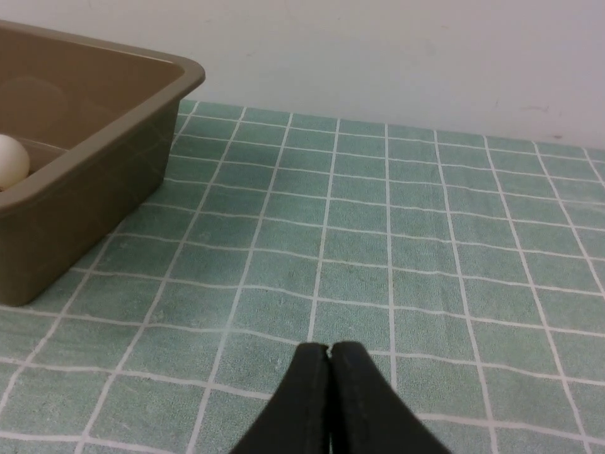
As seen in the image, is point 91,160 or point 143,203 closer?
point 91,160

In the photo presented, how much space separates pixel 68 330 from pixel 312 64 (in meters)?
0.354

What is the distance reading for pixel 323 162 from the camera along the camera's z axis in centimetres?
51.0

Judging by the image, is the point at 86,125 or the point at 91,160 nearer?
the point at 91,160

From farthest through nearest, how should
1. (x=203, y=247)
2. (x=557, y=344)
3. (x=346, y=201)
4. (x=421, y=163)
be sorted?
1. (x=421, y=163)
2. (x=346, y=201)
3. (x=203, y=247)
4. (x=557, y=344)

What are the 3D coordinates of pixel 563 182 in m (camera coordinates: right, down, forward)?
(0.234, -0.040, 0.512)

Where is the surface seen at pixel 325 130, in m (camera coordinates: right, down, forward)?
(0.023, -0.095, 0.566)

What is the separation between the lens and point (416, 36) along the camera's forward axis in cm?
53.5

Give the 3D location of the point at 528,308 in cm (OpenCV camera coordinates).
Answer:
(14.6, 5.2, 36.7)

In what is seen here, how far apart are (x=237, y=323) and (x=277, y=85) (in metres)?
0.316

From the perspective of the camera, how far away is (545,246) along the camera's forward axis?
42.8cm

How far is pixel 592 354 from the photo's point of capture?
0.337 meters

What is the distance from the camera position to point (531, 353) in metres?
0.333

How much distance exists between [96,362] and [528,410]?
0.230 m

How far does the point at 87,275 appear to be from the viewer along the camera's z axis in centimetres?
36.3

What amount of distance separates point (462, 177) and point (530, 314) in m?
0.176

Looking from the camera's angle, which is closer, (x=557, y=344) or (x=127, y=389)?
(x=127, y=389)

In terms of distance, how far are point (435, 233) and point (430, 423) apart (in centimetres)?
17.5

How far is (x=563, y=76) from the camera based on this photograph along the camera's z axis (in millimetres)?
543

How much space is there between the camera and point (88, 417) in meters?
0.277

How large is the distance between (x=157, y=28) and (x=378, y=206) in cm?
28.6

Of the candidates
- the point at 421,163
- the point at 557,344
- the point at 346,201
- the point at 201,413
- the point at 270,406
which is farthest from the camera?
the point at 421,163

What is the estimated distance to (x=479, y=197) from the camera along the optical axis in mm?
481
